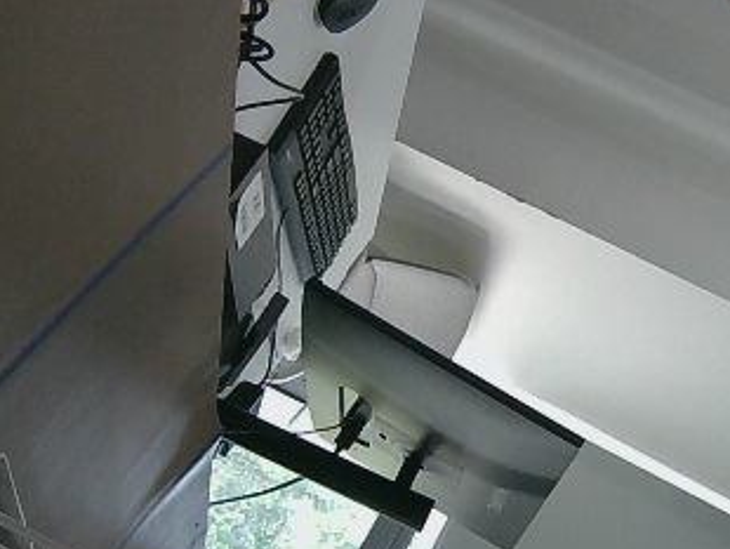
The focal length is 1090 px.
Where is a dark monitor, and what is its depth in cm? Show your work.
Position in the image: (425, 422)
Edge pixels: (301, 351), (544, 495)
Span in the image = √((544 - 301)² + (495 - 351)²) = 282 px
Actual span ≈ 31.1 cm
Depth = focal length × actual span / span in the image = 1090 × 31.1 / 282 = 120.2 cm
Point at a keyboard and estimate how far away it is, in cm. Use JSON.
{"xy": [309, 149], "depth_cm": 128.4}
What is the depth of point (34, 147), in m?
0.575
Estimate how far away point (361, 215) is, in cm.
172.9
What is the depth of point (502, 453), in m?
1.146
